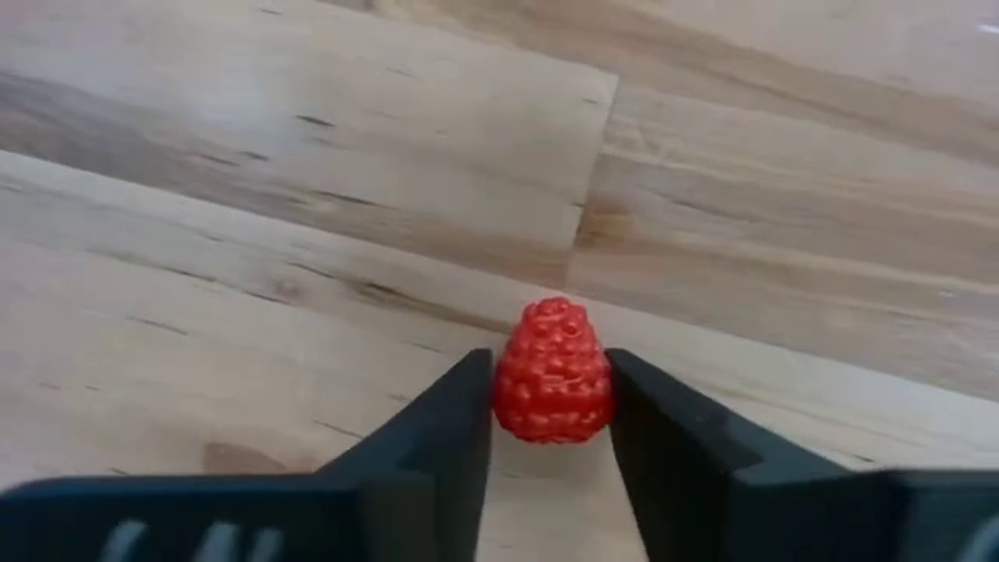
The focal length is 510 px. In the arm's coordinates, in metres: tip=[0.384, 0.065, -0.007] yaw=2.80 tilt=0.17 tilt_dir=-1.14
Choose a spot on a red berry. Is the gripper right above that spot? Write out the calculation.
Red berry: pixel (550, 372)
Spot straight below the gripper: (558, 368)
Error right in the image ≈ -0.001 m
Error up in the image ≈ 0.007 m
Image right, in the arm's axes = (cos(yaw), sin(yaw)) = (cos(2.80), sin(2.80)) = (-0.942, 0.335)
Image up, in the arm's axes = (-sin(yaw), cos(yaw)) = (-0.335, -0.942)
Move = error right × image right + error up × image up = -0.001 × (-0.942, 0.335) + 0.007 × (-0.335, -0.942) = (-0.001, -0.007) m
Target = tip + move = (0.384, 0.065) + (-0.001, -0.007) = (0.383, 0.058) m
Length of the move = √((-0.001)² + (-0.007)²) = 0.007 m
Lined up (within 0.02 m)? 0.007 < 0.02, so yes
